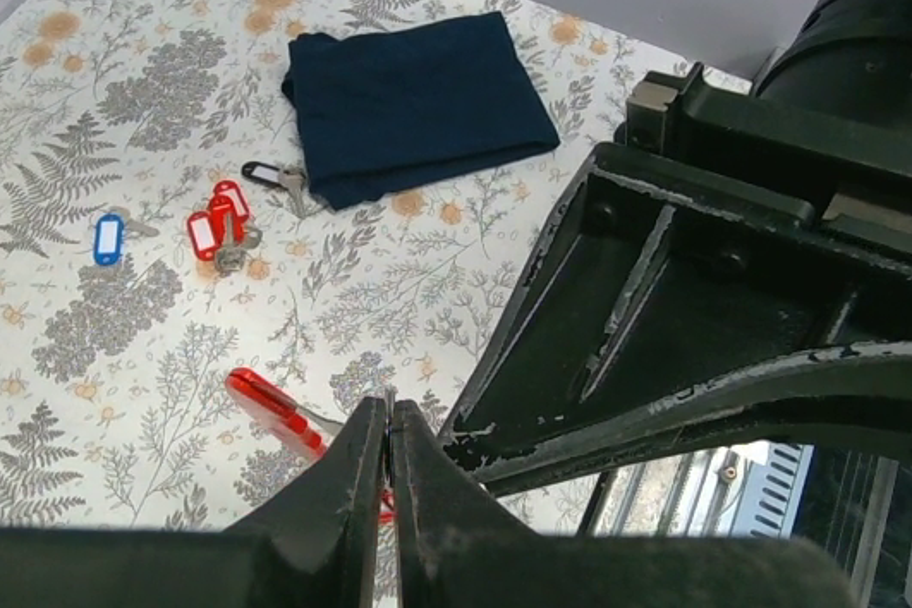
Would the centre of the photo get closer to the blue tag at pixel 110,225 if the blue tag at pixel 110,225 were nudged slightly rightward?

yes

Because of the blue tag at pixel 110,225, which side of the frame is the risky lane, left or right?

left

